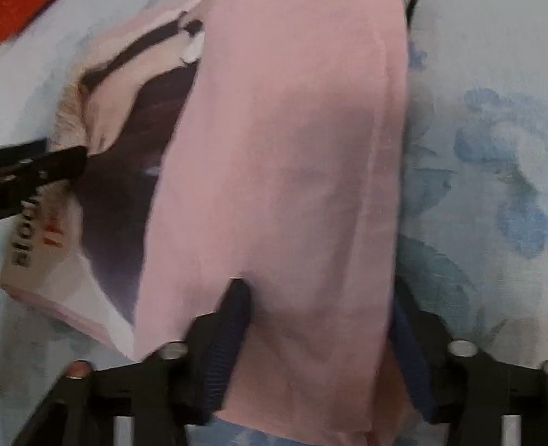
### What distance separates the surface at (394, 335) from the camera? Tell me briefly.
The camera sees the surface at (394, 335) at a depth of 0.099m.

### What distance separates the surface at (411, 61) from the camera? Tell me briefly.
The camera sees the surface at (411, 61) at a depth of 0.142m.

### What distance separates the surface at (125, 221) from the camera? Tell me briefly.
The camera sees the surface at (125, 221) at a depth of 0.175m.

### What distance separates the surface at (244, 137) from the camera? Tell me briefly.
The camera sees the surface at (244, 137) at a depth of 0.143m.

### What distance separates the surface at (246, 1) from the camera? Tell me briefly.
The camera sees the surface at (246, 1) at a depth of 0.167m.

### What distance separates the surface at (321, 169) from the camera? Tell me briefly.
The camera sees the surface at (321, 169) at a depth of 0.125m.

